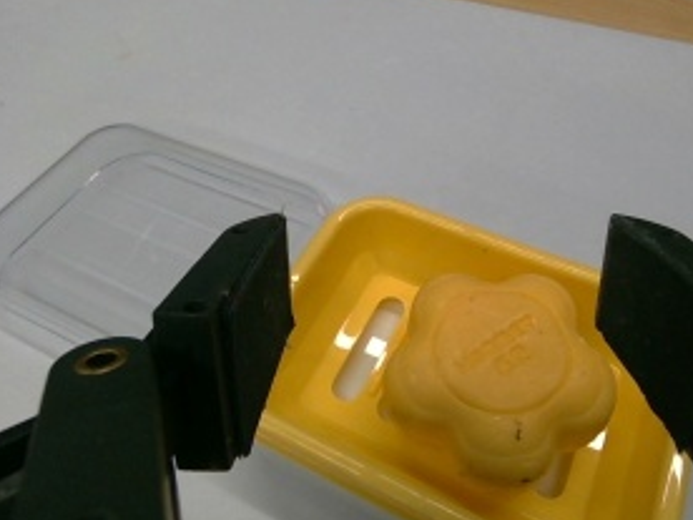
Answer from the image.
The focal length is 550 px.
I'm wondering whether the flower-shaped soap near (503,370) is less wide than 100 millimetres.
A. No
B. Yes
B
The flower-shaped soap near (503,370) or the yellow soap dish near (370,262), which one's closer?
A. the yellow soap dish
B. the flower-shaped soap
B
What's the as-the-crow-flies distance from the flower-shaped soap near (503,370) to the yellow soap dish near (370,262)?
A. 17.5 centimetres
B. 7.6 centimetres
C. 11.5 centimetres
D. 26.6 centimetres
B
